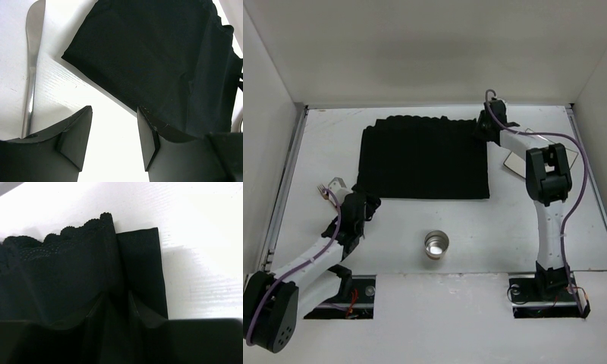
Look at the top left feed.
Euclidean distance the metal utensil handle at (32, 57) to the spot at pixel (83, 14) (centimetres) = 8.2
Euclidean distance the spot at pixel (60, 98) to the spot at pixel (101, 169) (centimetres) = 10.6
Euclidean distance the spot at pixel (11, 130) to the spot at pixel (121, 133) (centimetres) = 12.9
Euclidean distance the spot at pixel (56, 59) to the spot at pixel (72, 99) (centimetres) = 4.8
